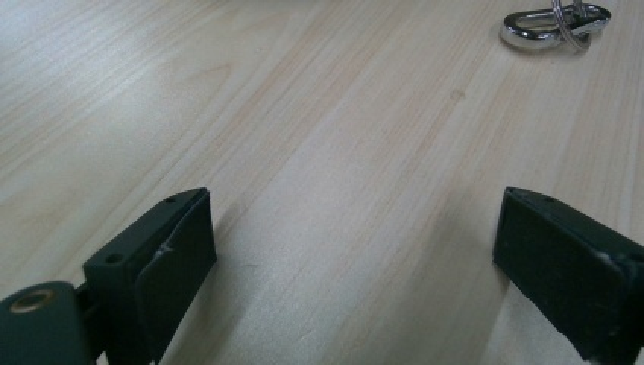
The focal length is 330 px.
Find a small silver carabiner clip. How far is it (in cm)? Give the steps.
Location: (538, 29)
Opposite edges: (503, 25), (605, 25)
Span in pixels = 605 - 503 = 102 px
Physical span ≈ 4.1 cm
Depth = focal length × physical span / span in pixels = 330 × 4.1 / 102 = 13.3 cm
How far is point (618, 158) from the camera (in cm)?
11.5
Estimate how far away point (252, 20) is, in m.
0.153
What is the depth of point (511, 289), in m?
0.095
